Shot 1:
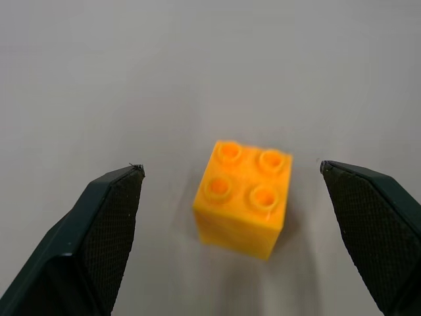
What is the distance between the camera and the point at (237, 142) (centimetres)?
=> ~15.3 cm
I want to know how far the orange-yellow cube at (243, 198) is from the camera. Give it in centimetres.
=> ~10.3 cm
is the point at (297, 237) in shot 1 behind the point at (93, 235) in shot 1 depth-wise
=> yes
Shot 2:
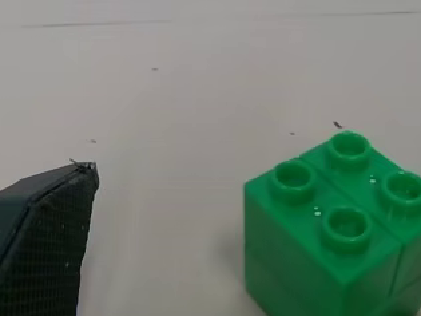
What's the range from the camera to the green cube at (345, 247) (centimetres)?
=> ~9.5 cm
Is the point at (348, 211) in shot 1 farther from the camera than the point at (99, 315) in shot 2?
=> no
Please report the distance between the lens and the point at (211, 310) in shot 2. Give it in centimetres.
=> ~12.7 cm
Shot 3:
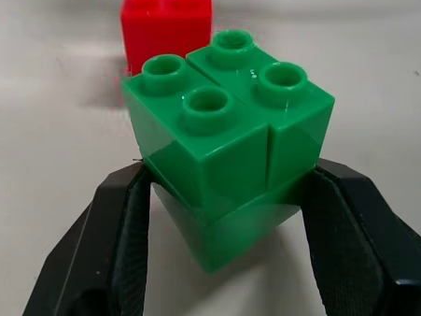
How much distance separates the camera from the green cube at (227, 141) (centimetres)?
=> ~7.1 cm
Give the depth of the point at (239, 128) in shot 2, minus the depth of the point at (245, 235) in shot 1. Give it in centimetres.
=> 7.2 cm
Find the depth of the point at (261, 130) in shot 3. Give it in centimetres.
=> ~7.4 cm
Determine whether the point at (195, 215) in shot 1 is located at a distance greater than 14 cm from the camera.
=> no
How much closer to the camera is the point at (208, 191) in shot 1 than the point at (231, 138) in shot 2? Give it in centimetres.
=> 7.0 cm
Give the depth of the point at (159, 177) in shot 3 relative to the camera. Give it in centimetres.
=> ~9.2 cm
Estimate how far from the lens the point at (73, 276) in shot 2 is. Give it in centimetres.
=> ~9.0 cm
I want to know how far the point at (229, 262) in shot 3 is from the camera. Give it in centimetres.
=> ~10.1 cm
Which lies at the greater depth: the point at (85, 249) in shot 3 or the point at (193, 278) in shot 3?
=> the point at (193, 278) in shot 3
